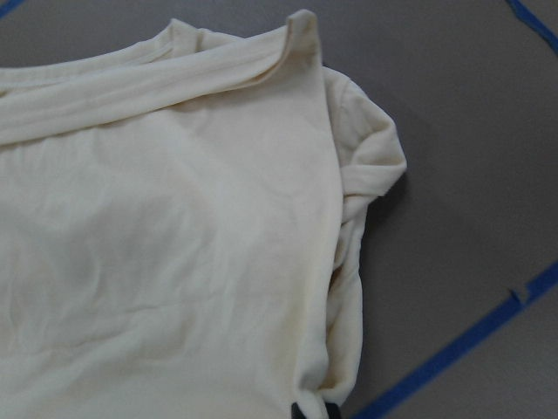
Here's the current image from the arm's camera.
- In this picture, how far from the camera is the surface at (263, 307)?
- 23.3 centimeters
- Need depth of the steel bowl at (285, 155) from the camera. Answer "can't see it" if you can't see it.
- can't see it
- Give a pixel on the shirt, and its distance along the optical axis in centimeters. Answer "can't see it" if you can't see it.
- (174, 243), 25.2 centimeters
